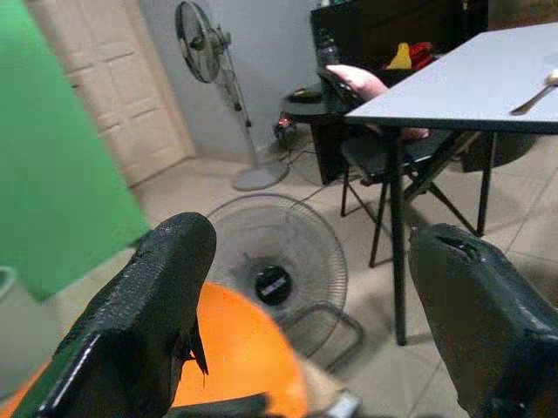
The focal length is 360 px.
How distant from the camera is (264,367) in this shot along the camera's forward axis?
0.249m

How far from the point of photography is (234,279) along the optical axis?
0.880 metres

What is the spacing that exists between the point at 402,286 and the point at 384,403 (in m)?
0.294

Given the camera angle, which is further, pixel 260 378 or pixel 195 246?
pixel 260 378

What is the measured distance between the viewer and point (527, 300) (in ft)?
0.208

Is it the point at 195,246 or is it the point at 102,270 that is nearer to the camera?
the point at 195,246

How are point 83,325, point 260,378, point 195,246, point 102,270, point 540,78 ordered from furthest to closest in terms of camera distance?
1. point 540,78
2. point 102,270
3. point 260,378
4. point 195,246
5. point 83,325

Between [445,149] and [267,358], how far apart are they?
0.728m

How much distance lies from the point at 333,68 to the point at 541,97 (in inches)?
29.11

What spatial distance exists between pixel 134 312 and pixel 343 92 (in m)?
1.056

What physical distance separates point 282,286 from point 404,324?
36.4 cm

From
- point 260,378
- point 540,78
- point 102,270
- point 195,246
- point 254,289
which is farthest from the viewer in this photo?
point 254,289

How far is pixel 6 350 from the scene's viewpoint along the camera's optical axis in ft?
0.923

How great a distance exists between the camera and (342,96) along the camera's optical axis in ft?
3.521

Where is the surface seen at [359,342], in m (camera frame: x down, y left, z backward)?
(0.387, -0.211, -1.022)

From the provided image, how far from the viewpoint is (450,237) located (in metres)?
0.086

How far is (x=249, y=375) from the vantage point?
0.249 metres

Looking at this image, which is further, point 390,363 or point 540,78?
point 390,363

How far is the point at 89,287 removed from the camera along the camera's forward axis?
0.404 meters

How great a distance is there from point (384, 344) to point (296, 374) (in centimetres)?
86.3

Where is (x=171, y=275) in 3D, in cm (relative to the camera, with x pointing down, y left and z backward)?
(1.3, 2.3, -7.0)

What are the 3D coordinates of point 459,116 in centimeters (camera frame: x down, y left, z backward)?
(-14.4, -27.1, -55.5)

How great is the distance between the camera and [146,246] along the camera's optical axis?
7.5 cm
